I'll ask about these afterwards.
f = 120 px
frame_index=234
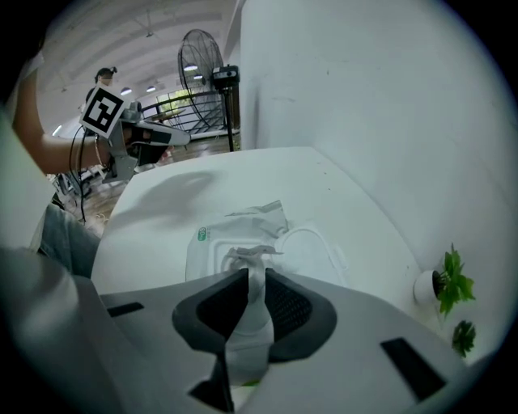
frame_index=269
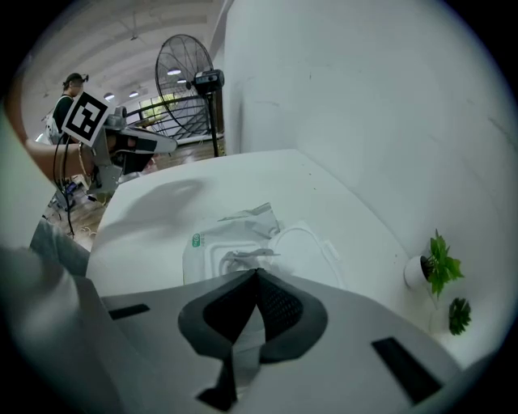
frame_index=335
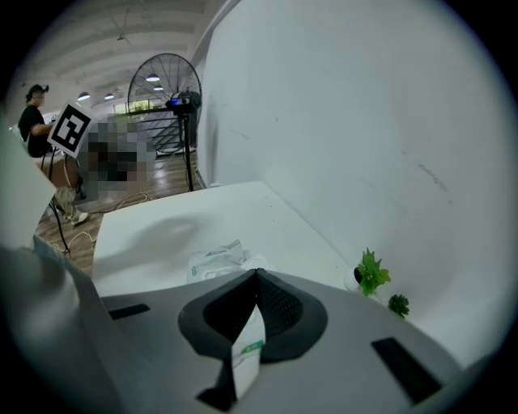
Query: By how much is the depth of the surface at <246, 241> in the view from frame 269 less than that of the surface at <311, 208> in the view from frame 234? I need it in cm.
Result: 6.8 cm
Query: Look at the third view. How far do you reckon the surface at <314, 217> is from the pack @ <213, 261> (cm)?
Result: Around 30.3 cm
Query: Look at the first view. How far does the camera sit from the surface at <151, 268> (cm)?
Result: Around 12.4 cm
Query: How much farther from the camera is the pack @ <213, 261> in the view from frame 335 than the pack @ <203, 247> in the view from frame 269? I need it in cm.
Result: 8.2 cm
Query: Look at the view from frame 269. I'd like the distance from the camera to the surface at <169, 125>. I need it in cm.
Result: Around 177.9 cm
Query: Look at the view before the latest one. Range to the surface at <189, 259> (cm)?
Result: Around 10.6 cm
